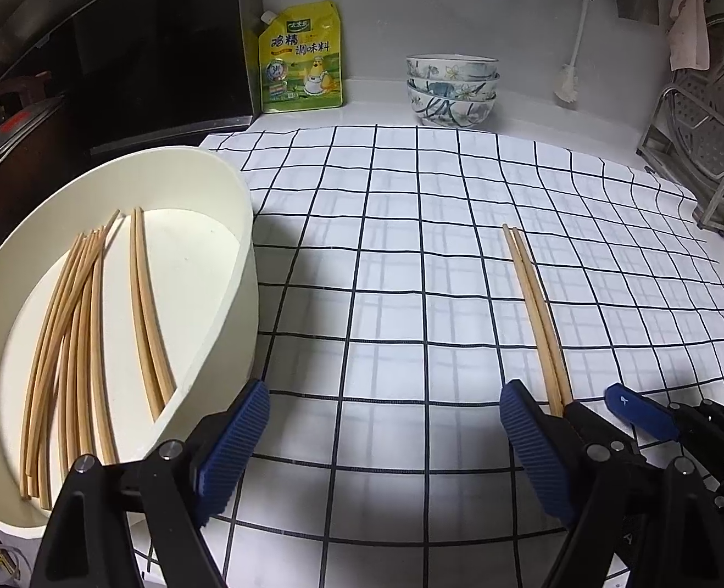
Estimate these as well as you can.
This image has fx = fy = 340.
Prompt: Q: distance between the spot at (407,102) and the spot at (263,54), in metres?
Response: I get 0.237 m.

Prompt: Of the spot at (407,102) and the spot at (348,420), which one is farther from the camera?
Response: I'd go with the spot at (407,102).

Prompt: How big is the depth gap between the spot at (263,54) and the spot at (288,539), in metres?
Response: 0.268 m, approximately.

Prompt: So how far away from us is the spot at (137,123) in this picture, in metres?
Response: About 0.431 m from the camera.

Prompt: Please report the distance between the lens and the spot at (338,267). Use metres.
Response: The spot at (338,267) sits about 0.242 m away.

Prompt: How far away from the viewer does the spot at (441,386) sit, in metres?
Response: Its depth is about 0.182 m.

